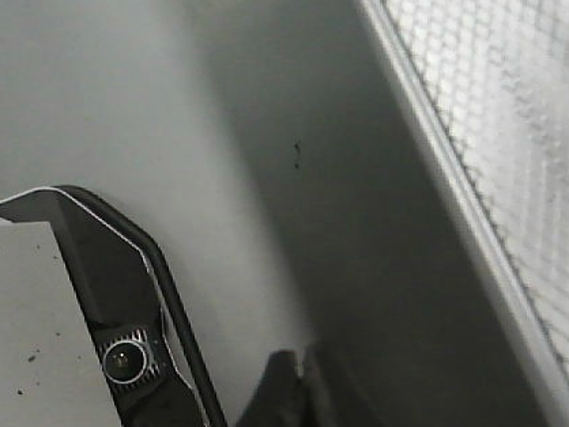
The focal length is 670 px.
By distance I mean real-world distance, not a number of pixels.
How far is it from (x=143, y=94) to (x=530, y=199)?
0.877 m

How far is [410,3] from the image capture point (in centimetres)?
24.0

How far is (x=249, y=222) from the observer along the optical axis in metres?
0.979

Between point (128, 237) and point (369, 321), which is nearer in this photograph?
point (369, 321)

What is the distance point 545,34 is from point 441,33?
36 mm

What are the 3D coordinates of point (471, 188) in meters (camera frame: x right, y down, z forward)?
(0.063, -0.008, 0.225)

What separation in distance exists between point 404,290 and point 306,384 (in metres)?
0.796

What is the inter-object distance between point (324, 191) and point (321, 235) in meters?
0.101

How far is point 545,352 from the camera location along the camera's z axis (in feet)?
0.700

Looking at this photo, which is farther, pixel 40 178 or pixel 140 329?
pixel 40 178

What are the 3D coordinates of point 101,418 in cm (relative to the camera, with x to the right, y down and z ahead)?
(-19.5, 21.9, 72.2)

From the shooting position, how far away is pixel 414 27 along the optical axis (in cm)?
23.8

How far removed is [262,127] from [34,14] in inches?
15.81

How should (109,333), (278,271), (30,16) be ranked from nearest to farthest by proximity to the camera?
(109,333), (278,271), (30,16)

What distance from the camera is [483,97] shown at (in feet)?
0.759

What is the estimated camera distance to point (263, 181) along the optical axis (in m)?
0.990

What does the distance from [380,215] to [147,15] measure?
1.619 ft

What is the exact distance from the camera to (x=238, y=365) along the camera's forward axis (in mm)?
935

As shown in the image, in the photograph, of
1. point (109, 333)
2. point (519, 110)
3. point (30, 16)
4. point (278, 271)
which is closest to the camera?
point (519, 110)

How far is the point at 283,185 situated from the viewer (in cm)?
98.7

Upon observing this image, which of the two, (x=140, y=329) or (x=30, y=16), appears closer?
(x=140, y=329)

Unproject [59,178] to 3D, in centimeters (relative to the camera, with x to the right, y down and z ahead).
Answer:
(-33.2, -5.1, 100.0)

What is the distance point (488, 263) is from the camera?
219mm
